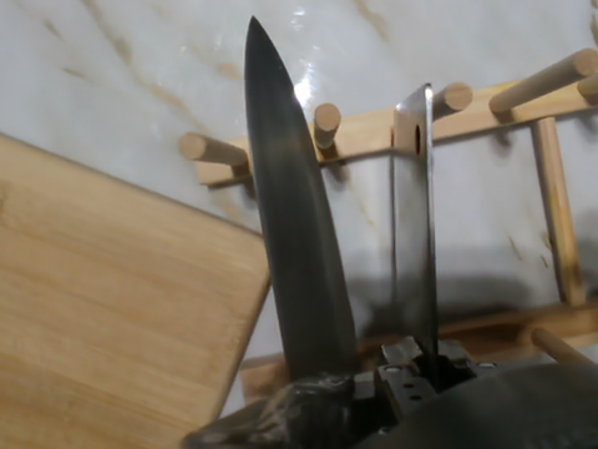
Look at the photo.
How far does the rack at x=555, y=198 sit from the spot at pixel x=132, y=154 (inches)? Around 8.4 in, point to point.
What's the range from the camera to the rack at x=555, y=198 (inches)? It's 10.9 in away.
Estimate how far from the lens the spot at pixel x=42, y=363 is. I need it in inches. Depth: 11.0 in.
